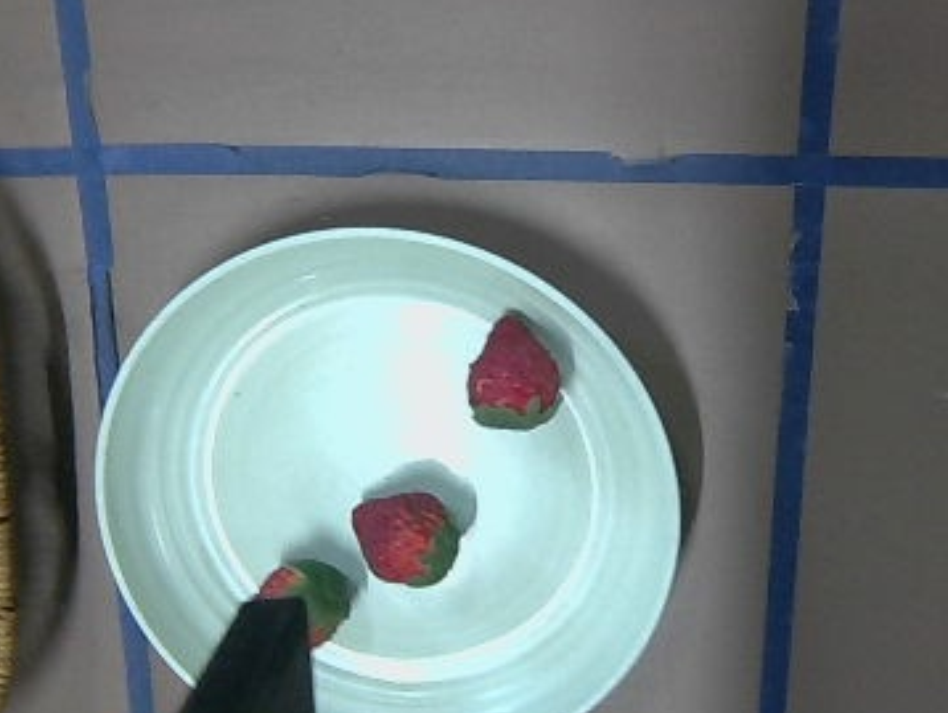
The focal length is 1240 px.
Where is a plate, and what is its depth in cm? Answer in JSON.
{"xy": [289, 393], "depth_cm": 41.7}
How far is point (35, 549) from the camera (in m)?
0.455
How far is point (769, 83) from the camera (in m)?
0.381
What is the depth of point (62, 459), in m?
0.443
